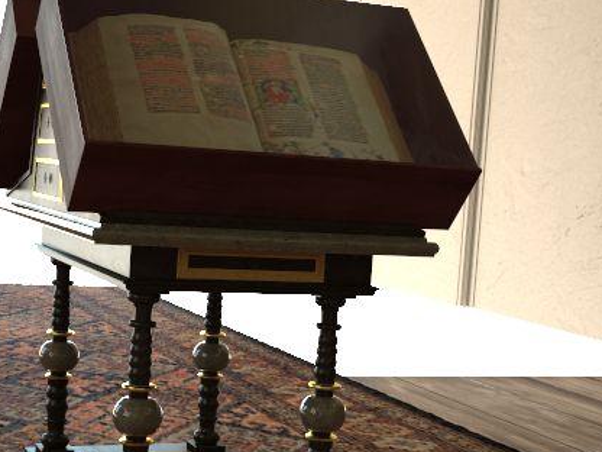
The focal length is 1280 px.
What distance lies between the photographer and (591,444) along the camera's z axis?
693 centimetres

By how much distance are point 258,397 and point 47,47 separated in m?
3.86

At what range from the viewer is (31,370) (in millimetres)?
7956

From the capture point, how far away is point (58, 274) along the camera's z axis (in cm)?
502

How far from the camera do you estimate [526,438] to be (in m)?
6.99

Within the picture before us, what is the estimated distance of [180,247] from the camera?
377 centimetres

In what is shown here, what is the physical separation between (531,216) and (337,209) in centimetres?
908

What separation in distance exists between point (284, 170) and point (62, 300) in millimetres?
1601

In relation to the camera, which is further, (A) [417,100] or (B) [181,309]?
(B) [181,309]

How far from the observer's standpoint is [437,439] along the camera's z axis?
6658 mm

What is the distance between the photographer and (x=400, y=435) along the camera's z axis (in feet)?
21.9

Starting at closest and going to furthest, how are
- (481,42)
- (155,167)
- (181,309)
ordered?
(155,167), (181,309), (481,42)

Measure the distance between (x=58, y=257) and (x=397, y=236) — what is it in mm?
1374

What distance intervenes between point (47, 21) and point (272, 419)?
3.40 meters

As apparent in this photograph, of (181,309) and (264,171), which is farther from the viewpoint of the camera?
(181,309)

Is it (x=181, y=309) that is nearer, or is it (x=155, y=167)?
(x=155, y=167)

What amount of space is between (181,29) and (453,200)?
1000 mm

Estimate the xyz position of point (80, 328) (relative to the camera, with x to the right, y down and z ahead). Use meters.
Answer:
(-1.71, 0.79, 9.94)

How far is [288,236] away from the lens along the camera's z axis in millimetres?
3893

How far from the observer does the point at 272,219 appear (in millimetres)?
3899

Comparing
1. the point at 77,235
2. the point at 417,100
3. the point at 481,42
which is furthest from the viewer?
the point at 481,42

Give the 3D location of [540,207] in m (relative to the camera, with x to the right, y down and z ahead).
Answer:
(2.36, -0.18, 12.62)

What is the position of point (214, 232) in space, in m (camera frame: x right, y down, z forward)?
(-0.26, 0.02, 3.82)
